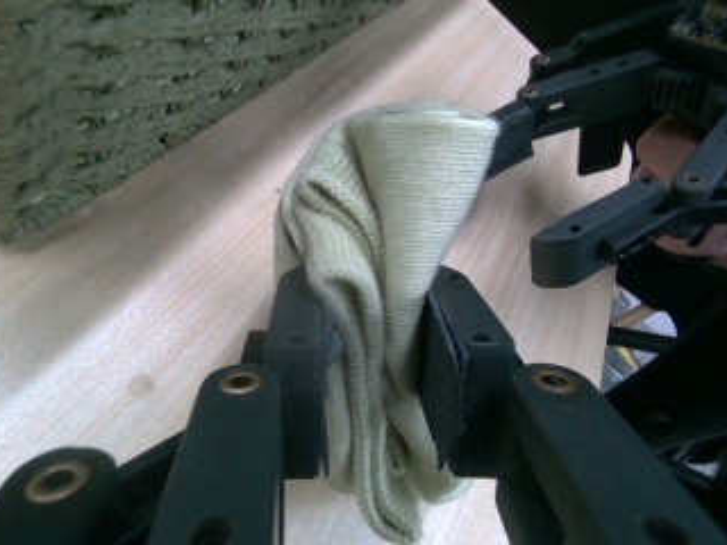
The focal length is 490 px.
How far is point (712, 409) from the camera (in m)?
0.35
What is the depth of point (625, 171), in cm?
35.5
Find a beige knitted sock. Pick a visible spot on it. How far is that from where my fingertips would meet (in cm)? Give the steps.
Where the fingertips would meet: pixel (365, 305), depth ≈ 11.4 cm
Beige knitted sock: pixel (387, 175), depth ≈ 8.8 cm
Forward = object depth - fingertip depth = 8.8 - 11.4 = -2.6 cm
Right of the fingertips ≈ 0.2 cm
Down from the fingertips ≈ -2.5 cm
Total distance = sqrt(forward^2 + right^2 + down^2) = sqrt((-2.6)^2 + 0.2^2 + (-2.5)^2) = 3.6 cm
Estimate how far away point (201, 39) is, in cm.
12.9
